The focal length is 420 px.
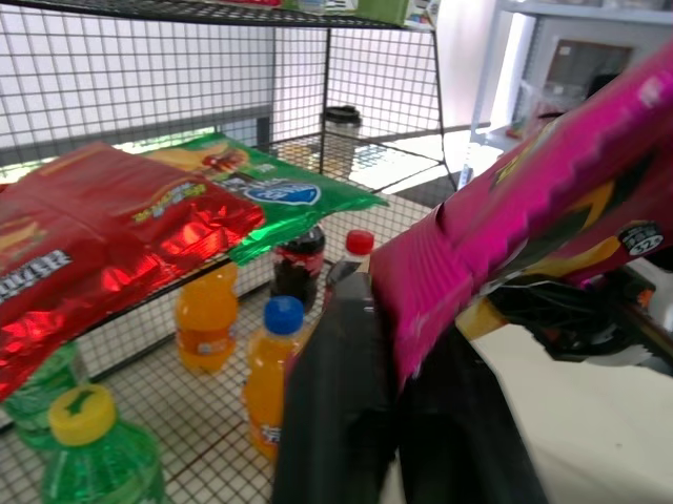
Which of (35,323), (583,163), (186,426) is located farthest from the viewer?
(186,426)

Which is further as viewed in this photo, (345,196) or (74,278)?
(345,196)

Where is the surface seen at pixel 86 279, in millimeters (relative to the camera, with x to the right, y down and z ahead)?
(-106, 11, 175)

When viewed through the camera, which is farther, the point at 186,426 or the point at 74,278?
the point at 186,426

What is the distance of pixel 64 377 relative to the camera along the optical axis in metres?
0.305

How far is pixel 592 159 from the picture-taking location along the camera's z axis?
0.198 ft

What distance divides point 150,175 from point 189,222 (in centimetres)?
6.3

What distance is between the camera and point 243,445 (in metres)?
0.365

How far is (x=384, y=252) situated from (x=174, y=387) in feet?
1.257

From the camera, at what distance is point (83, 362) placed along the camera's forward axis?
0.331 metres

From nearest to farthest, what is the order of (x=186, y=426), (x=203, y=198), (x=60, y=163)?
(x=203, y=198)
(x=60, y=163)
(x=186, y=426)

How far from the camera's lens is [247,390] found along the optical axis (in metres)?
0.320

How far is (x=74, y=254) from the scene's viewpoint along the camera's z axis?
0.598 feet

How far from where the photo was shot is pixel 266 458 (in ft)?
1.169

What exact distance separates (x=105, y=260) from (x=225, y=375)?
27.4 centimetres

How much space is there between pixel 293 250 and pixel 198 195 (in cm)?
23.9

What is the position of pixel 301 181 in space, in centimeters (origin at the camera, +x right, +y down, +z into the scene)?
(-2.7, -5.6, 31.8)

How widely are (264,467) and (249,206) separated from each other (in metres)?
0.244

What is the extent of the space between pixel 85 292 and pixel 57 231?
1.98 inches

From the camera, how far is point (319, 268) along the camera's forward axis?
478 millimetres

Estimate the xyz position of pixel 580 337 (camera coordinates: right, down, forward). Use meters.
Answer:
(0.132, 0.045, 0.222)

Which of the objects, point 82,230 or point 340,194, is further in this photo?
point 340,194

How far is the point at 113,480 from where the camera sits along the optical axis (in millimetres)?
228
